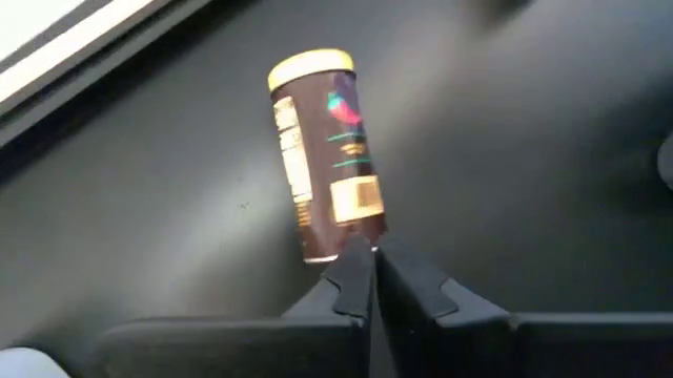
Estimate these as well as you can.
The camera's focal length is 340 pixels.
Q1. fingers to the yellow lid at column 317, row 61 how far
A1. 9.6 cm

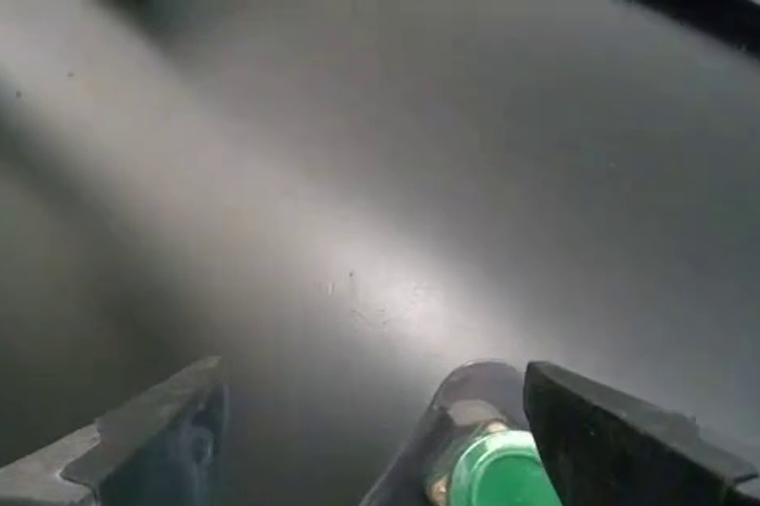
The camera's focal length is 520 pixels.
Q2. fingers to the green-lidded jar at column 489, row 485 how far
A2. 8.8 cm

